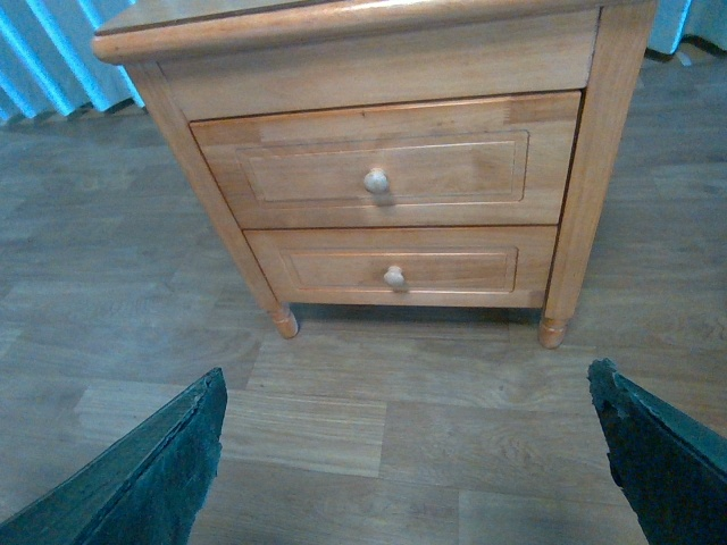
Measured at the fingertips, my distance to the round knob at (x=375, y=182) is 0.369 metres.
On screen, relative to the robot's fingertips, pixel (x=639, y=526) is lower.
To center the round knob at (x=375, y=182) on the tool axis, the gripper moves 0.002 metres right and 0.073 metres down.
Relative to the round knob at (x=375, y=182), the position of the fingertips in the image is lower.
